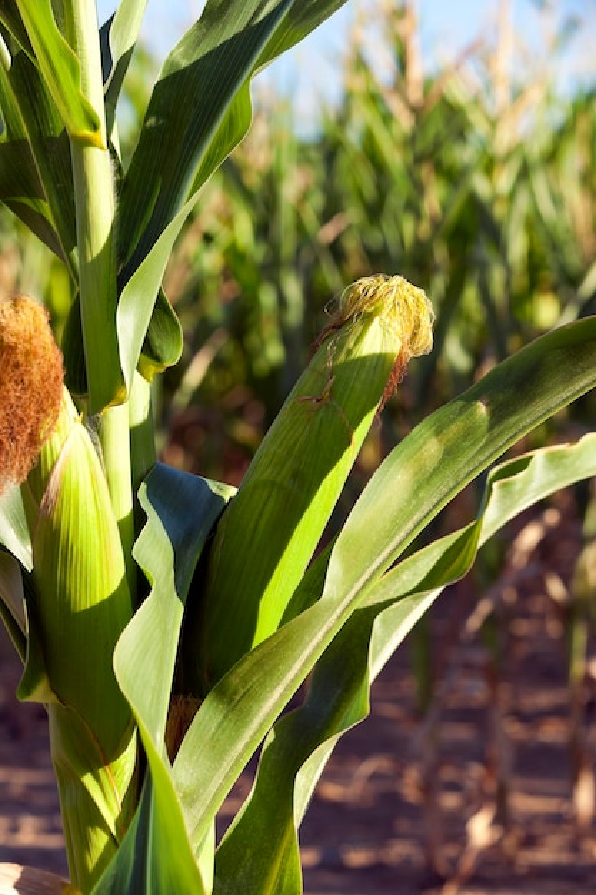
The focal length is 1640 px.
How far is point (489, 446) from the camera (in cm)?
85.0
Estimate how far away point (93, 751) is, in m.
0.860
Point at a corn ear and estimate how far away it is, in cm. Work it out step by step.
Position in the image: (79, 645)
Edge pixels: (66, 396), (92, 885)
Span in pixels = sqrt((92 - 66)^2 + (885 - 396)^2) = 490 px
Real span: about 25.0 cm
Distance from the camera = focal length * real span / span in pixels = 1640 * 25.0 / 490 = 83.7 cm
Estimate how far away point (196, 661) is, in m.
0.886
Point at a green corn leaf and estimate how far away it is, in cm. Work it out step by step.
Position in the image: (153, 674)
Edge pixels: (149, 892), (175, 472)
Span in pixels = sqrt((175 - 149)^2 + (892 - 472)^2) = 421 px
Real span: about 20.4 cm
Distance from the camera = focal length * real span / span in pixels = 1640 * 20.4 / 421 = 79.5 cm
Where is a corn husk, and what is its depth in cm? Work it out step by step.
Position in the image: (303, 471)
Edge pixels: (192, 685), (400, 279)
Span in pixels = sqrt((400 - 192)^2 + (685 - 279)^2) = 456 px
Real span: about 23.9 cm
Distance from the camera = focal length * real span / span in pixels = 1640 * 23.9 / 456 = 86.0 cm
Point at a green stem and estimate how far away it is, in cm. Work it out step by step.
Position in the image: (120, 479)
Edge pixels: (112, 408), (133, 598)
Span in pixels = sqrt((133 - 112)^2 + (598 - 408)^2) = 191 px
Real span: about 10.1 cm
Distance from the camera = focal length * real span / span in pixels = 1640 * 10.1 / 191 = 86.7 cm
